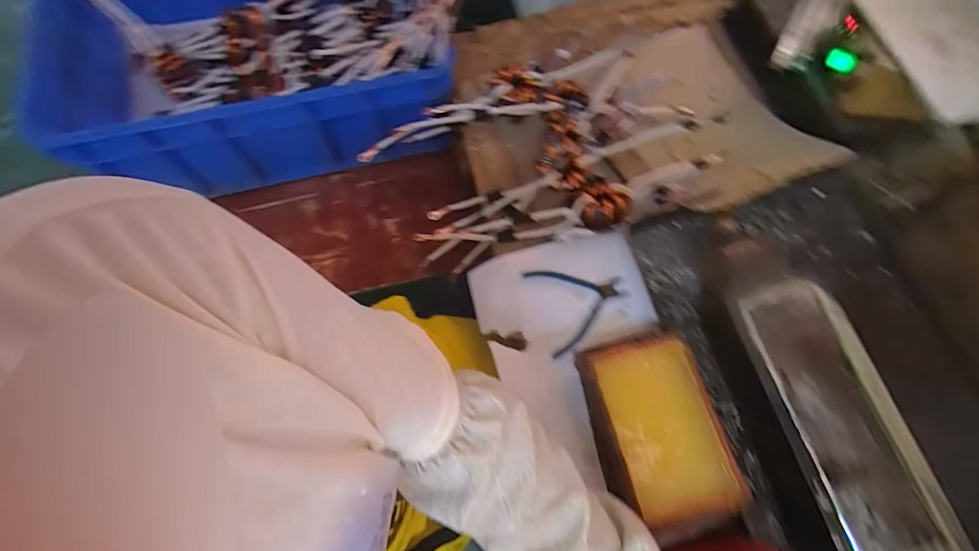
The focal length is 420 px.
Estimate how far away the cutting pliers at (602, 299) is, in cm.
60.5
